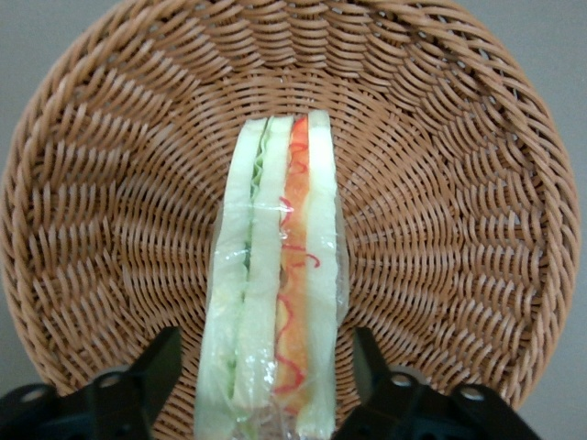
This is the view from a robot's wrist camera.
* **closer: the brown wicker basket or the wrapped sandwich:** The wrapped sandwich
